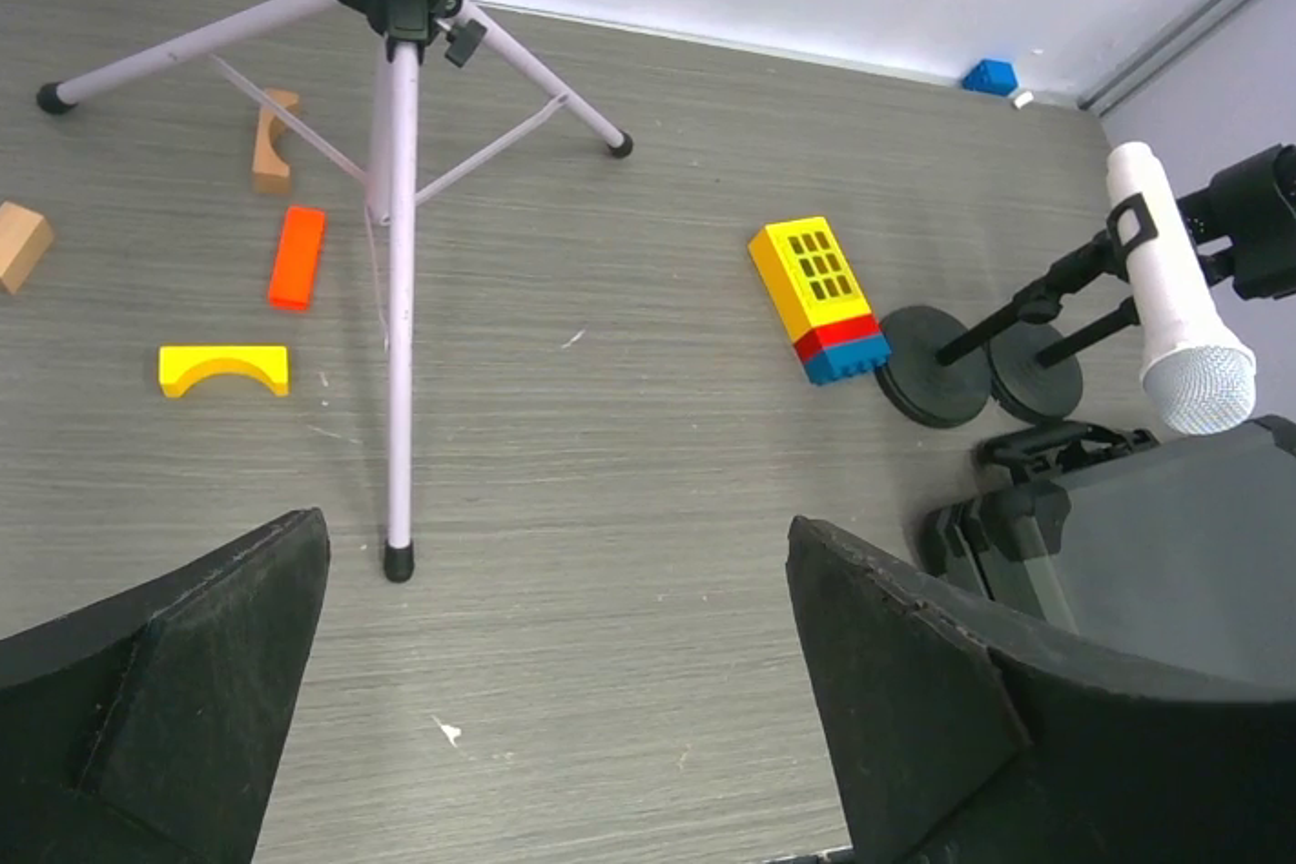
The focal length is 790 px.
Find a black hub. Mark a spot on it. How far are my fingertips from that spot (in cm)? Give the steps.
Where the fingertips would meet: pixel (551, 526), depth: about 14.9 cm
Black hub: pixel (936, 394), depth: about 67.2 cm
Ahead = object depth - fingertip depth = 67.2 - 14.9 = 52.3 cm
Right of the fingertips: about 31.8 cm
Down from the fingertips: about -4.7 cm
Total distance = sqrt(ahead^2 + right^2 + down^2) = sqrt(52.3^2 + 31.8^2 + (-4.7)^2) = 61.4 cm
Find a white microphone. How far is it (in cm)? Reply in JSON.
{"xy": [1198, 363], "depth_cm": 41.0}
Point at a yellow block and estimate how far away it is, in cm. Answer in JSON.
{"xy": [190, 361], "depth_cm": 49.0}
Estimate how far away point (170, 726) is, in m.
0.090
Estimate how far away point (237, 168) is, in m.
0.574
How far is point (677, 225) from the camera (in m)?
0.673
